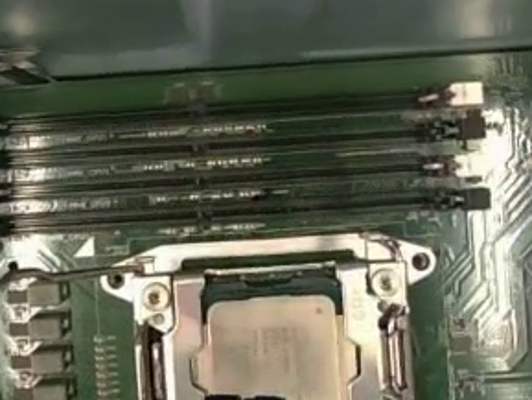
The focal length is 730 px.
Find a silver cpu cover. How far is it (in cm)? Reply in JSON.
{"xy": [295, 317], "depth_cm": 21.7}
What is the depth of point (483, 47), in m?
0.213
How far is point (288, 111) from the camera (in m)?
0.225
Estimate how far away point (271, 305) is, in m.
0.217
